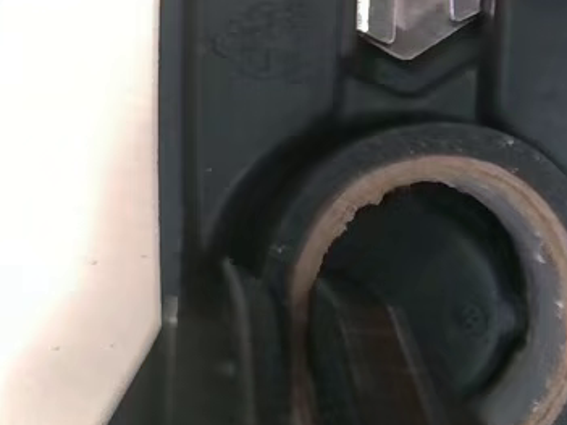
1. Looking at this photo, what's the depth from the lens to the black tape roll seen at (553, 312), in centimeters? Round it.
9 centimeters, roughly.
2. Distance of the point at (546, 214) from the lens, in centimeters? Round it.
Depth: 9 centimeters.
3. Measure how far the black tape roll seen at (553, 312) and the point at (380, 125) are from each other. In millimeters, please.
It's about 36 millimeters.
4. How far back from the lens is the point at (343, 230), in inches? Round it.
The camera is 4 inches from the point at (343, 230).
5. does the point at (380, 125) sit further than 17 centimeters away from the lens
no
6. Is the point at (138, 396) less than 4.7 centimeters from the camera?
no
